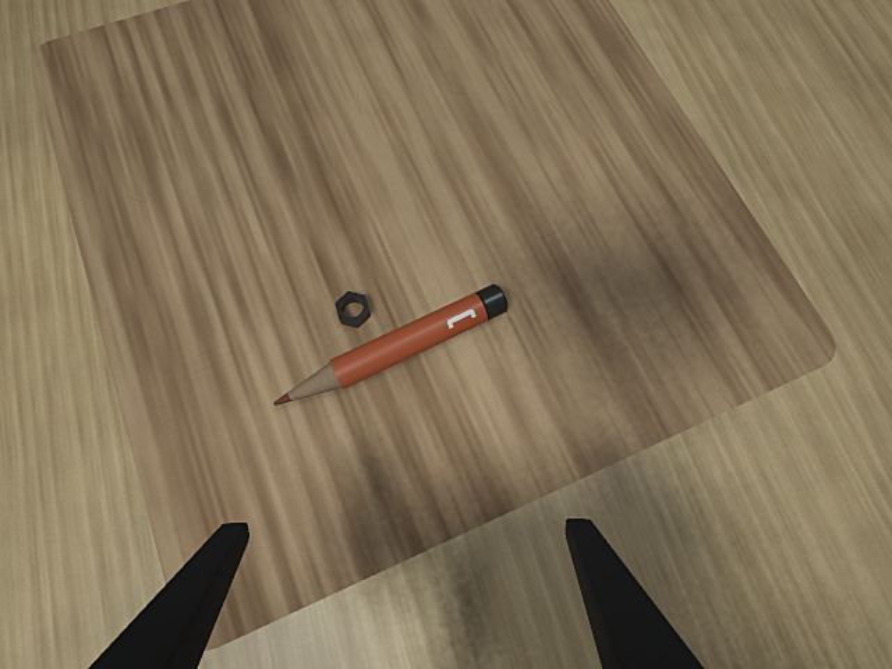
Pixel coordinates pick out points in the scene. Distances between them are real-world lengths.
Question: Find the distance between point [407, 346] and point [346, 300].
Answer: approx. 3.5 cm

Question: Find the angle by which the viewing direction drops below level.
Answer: approx. 73 deg

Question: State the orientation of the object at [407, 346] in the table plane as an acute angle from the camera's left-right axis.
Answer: approx. 27 deg

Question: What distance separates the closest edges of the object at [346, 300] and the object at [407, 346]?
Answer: approx. 1.0 cm

